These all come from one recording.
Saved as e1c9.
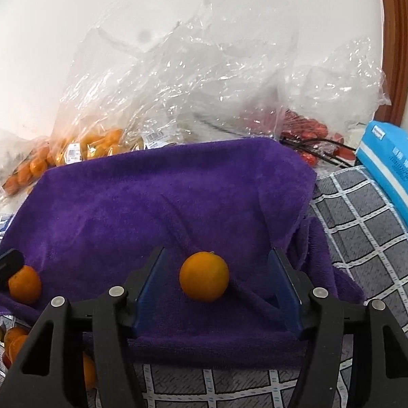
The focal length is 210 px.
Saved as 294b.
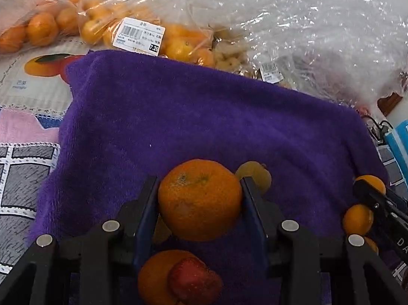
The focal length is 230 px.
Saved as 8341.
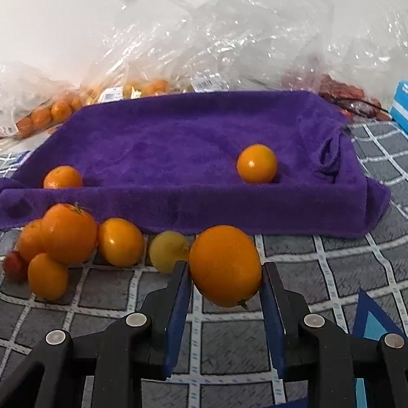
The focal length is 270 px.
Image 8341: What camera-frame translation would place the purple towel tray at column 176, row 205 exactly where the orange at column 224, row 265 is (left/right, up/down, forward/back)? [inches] Right 1.3 inches, down 0.8 inches and back 3.3 inches
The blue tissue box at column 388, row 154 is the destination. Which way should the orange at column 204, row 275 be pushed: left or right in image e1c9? Right
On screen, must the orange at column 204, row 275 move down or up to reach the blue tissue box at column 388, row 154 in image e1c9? Up
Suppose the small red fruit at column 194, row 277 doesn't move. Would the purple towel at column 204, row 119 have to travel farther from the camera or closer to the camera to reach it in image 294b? Closer
